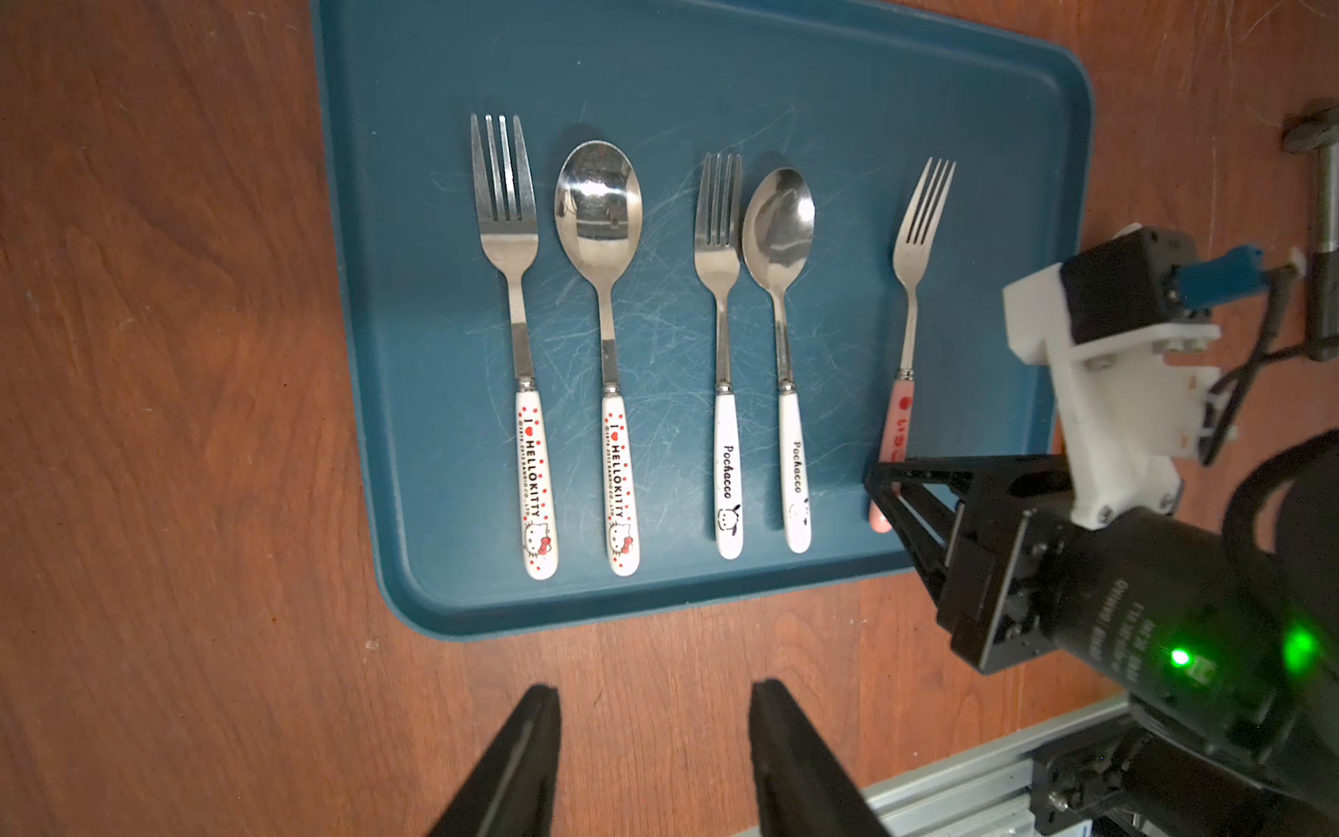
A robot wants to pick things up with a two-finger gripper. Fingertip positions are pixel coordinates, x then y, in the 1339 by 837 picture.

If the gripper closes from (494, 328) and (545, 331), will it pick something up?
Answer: Yes

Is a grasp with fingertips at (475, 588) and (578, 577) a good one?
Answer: No

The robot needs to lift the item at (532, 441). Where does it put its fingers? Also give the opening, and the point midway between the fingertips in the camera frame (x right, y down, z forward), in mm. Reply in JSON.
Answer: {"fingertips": [[487, 363], [561, 360]], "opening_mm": 31, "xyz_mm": [-61, -24, 207]}

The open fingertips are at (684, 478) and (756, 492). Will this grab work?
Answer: Yes

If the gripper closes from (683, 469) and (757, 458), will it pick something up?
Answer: Yes

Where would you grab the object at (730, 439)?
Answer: [[681, 442], [760, 448]]

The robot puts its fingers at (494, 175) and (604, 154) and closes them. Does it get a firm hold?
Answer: No

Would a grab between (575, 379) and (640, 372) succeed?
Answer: Yes

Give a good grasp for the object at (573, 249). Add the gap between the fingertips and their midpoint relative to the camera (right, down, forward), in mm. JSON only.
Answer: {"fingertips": [[574, 382], [641, 370]], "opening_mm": 32, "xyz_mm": [-26, -20, 218]}

